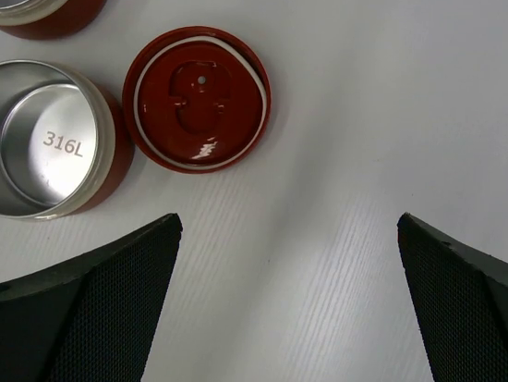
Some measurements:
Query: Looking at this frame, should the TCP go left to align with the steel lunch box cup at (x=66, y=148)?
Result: yes
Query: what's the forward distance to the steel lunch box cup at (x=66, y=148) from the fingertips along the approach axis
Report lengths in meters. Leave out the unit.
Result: 0.120
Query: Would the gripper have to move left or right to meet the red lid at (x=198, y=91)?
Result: left
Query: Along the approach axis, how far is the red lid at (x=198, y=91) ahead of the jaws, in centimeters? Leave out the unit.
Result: 15.7
